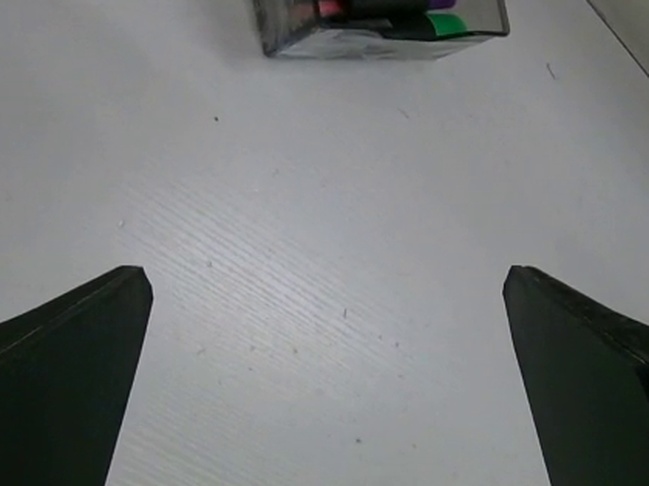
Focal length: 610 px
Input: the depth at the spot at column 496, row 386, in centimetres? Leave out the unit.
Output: 42.5
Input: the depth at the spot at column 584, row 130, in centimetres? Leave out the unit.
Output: 53.4
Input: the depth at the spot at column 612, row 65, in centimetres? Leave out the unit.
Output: 58.0
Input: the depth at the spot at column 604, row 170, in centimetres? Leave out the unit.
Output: 54.1
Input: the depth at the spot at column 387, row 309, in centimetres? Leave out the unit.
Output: 38.2
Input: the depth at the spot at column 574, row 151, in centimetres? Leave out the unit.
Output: 51.9
